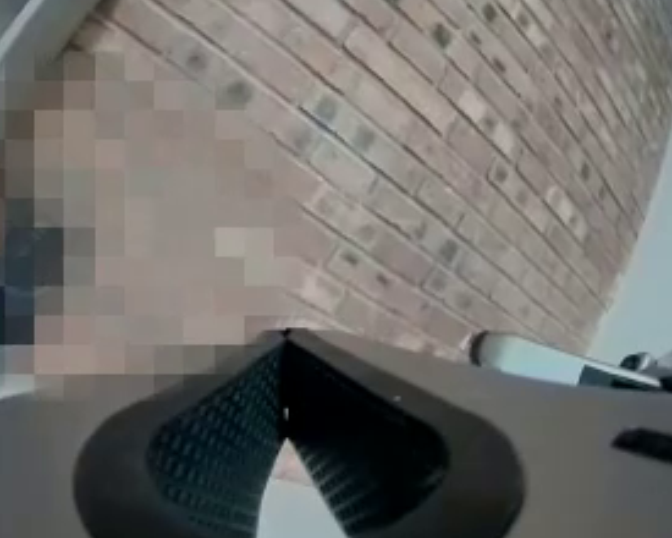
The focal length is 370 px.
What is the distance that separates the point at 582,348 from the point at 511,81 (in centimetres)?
78.8

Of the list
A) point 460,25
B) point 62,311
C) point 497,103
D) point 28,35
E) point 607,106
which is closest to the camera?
point 28,35

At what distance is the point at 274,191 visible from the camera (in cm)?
50.5

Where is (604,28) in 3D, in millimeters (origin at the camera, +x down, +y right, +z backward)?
(-550, 718, -716)

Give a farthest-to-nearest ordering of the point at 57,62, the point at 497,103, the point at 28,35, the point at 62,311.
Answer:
the point at 497,103 → the point at 62,311 → the point at 57,62 → the point at 28,35

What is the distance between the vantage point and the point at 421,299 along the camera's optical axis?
26.77 inches

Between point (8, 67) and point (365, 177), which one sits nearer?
point (8, 67)

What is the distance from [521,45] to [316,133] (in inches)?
18.90

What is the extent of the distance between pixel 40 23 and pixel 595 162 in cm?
109.0

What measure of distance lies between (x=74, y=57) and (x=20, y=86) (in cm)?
8.8

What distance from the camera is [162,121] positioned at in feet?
1.35

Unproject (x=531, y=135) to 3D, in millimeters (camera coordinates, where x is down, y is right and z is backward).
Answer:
(-247, 404, -682)

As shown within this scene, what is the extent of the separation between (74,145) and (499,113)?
2.318 feet

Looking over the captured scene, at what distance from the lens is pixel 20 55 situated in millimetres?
238

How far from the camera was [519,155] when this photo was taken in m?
0.68

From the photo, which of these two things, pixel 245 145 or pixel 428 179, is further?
pixel 428 179

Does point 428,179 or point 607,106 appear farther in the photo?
point 607,106

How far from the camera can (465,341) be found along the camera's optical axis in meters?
0.77

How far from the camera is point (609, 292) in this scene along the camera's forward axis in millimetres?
997

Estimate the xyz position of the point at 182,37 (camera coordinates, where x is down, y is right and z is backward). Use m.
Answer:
(-0.290, -0.197, -0.382)

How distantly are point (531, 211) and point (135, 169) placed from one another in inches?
29.18

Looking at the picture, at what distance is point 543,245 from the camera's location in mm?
790

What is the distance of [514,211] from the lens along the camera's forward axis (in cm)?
71.7
